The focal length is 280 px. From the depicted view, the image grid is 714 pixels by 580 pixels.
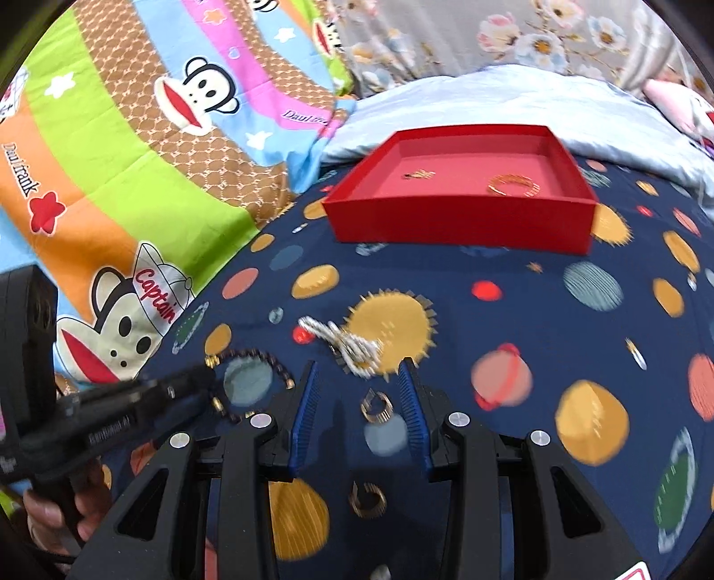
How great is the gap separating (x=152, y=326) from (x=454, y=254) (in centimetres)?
36.6

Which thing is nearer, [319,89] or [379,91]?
[319,89]

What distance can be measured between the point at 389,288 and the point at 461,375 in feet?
0.301

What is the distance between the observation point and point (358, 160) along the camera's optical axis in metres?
0.463

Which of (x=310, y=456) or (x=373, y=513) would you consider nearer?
(x=373, y=513)

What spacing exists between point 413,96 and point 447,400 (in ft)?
3.063

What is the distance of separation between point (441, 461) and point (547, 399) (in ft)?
0.321

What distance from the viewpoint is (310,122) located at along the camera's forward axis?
0.523 meters

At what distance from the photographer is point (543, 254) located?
183 millimetres

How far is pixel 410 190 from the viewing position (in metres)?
0.319

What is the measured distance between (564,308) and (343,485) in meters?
0.176

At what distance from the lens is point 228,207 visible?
1.208 ft

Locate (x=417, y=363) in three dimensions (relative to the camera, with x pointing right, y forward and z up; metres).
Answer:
(0.036, 0.165, -0.039)

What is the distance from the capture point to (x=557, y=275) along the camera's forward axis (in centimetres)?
16.7

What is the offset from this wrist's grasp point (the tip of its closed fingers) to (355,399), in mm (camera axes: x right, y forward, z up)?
(-3, 32, -23)

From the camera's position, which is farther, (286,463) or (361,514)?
(361,514)

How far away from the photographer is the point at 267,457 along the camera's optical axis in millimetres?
66

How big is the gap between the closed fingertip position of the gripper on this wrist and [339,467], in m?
0.058

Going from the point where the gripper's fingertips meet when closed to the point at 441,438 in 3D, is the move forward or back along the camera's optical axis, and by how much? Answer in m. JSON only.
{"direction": "back", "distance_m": 0.057}

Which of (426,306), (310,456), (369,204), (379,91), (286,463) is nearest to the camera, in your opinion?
(286,463)

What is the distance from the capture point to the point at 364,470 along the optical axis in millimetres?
129

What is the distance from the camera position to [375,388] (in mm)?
162

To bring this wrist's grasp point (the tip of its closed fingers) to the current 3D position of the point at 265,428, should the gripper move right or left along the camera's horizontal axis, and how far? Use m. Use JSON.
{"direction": "left", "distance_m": 0.029}

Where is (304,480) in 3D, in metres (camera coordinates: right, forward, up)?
(-0.031, 0.133, -0.103)

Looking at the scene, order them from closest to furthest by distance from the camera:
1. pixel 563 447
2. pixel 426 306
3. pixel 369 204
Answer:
pixel 563 447, pixel 426 306, pixel 369 204

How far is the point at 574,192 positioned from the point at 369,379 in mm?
250

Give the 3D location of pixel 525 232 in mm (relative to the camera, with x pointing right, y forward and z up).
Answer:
(129, 182, 53)
